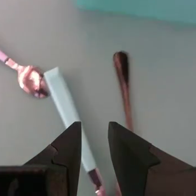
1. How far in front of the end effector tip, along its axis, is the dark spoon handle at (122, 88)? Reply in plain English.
To be level with the dark spoon handle at (122, 88), the gripper must still advance 7.9 cm.
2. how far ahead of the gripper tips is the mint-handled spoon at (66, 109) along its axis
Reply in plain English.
The along-axis distance from the fingertips to the mint-handled spoon at (66, 109) works out to 6.6 cm.
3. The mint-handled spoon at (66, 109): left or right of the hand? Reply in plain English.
The mint-handled spoon at (66, 109) is positioned to the gripper's left.
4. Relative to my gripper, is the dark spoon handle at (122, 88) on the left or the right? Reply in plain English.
With the gripper as reference, the dark spoon handle at (122, 88) sits to the right.
